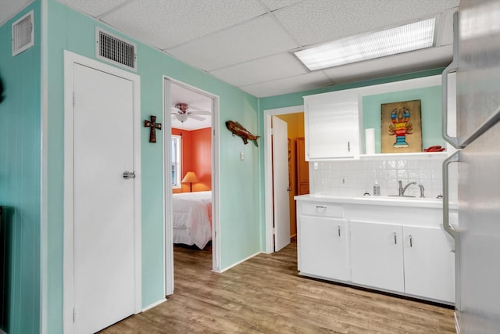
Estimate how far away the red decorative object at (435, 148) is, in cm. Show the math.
Endpoints: (424, 149), (445, 148)
Physical span ≈ 22.3 cm
Span in the image = √((445 - 424)² + (149 - 148)²) = 21 px
Focal length ≈ 280 px
Depth = focal length · physical span / span in the image = 280 · 22.3 / 21 = 297.3 cm
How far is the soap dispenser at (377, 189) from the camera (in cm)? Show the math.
Endpoints: (376, 180), (376, 196)
Physical span ≈ 18.9 cm
Span in the image = 196 - 180 = 16 px
Depth = focal length · physical span / span in the image = 280 · 18.9 / 16 = 330.8 cm
